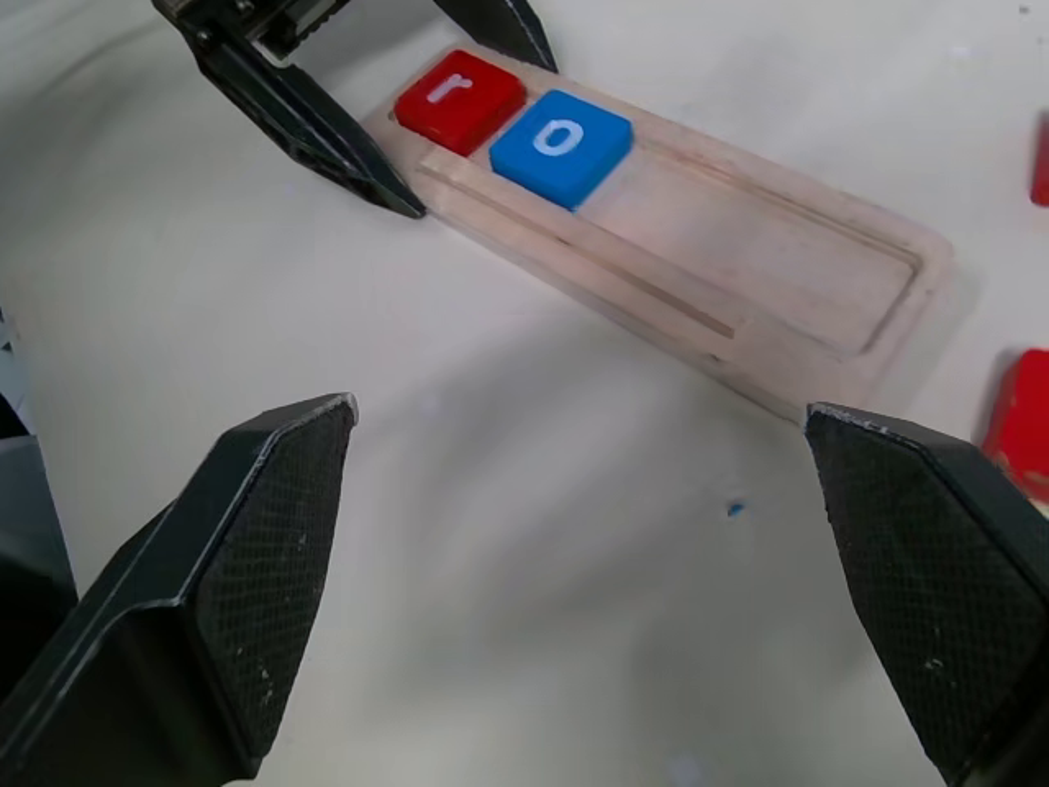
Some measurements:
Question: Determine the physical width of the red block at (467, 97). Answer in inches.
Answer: ~1.3 inches

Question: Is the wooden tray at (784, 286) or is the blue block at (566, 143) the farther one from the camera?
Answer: the blue block

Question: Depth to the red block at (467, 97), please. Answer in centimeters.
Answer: ~20.9 centimeters

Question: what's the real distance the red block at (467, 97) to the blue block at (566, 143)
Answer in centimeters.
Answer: ~4.1 centimeters

